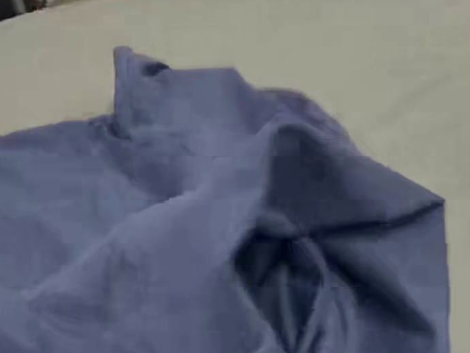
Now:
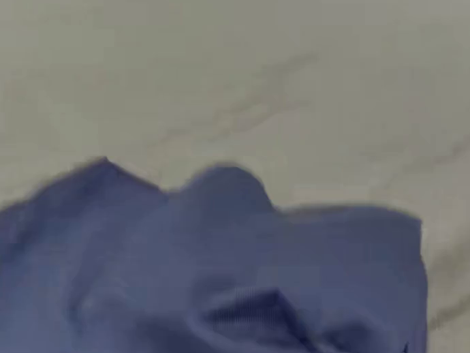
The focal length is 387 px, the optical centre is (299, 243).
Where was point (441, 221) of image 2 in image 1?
out of view
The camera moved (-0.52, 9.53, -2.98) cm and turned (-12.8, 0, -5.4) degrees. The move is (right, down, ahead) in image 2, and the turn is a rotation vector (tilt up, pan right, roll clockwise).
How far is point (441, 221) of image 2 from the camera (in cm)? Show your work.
Same point in image 1: out of view, so can't triangulate
Estimated depth ≈ 18.7 cm
